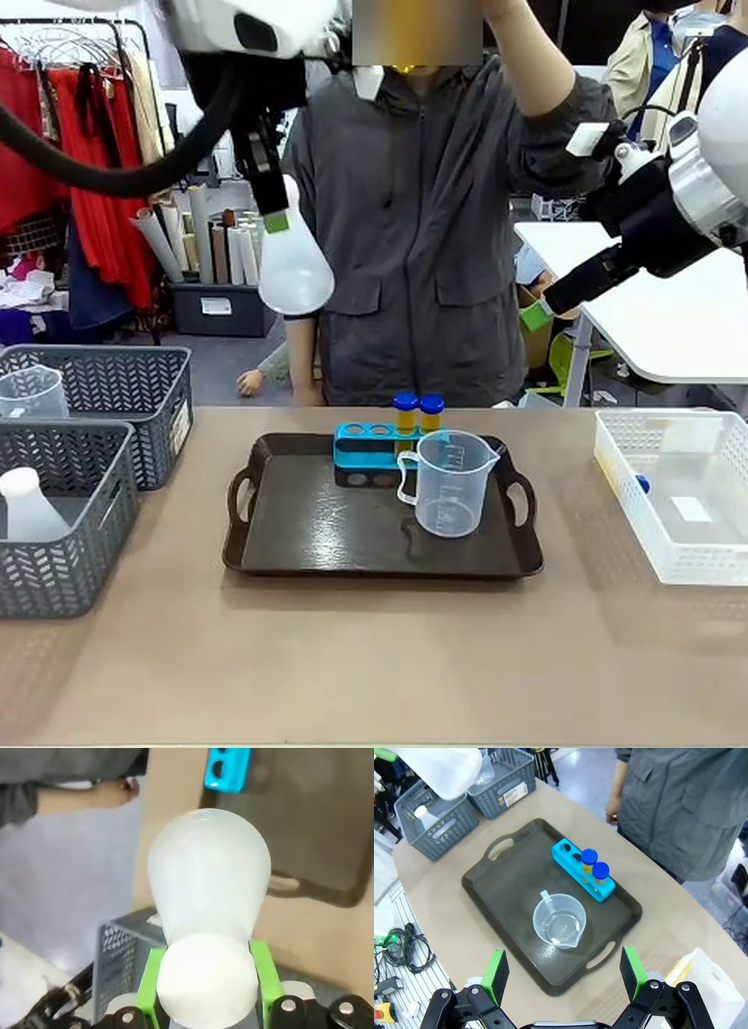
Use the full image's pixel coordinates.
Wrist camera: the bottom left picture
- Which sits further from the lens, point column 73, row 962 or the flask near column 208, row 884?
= point column 73, row 962
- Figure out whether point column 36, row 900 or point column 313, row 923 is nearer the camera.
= point column 313, row 923
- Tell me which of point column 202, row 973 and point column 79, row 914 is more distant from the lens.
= point column 79, row 914
